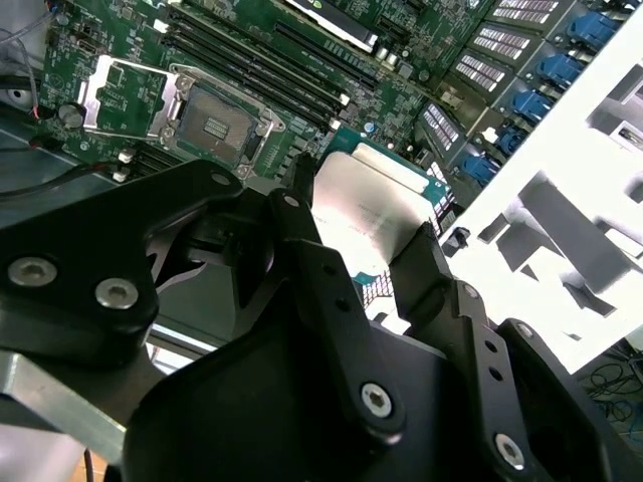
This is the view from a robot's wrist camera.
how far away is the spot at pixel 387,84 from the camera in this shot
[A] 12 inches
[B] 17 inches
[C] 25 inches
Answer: A
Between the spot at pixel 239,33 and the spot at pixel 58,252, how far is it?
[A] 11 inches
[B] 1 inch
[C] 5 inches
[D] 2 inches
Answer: A
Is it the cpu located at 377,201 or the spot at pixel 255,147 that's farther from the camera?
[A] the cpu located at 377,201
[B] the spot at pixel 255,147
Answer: B
